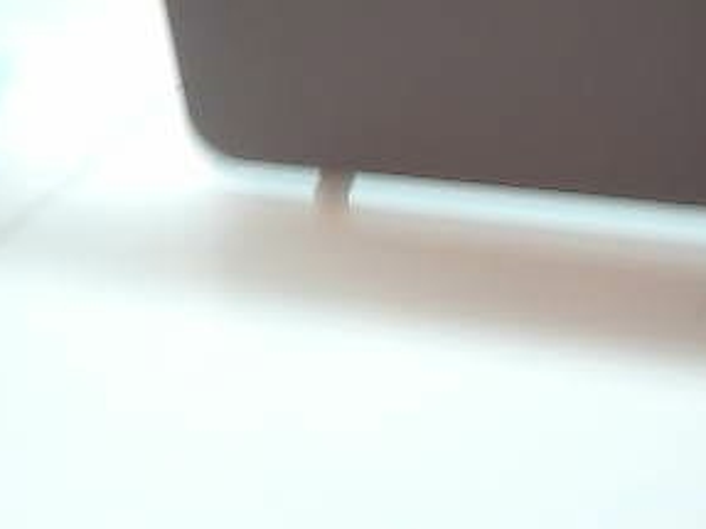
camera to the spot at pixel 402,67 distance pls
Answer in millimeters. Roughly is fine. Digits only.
689
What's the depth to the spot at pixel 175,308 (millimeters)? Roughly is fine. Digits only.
683
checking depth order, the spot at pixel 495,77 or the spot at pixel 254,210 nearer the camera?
spot at pixel 495,77
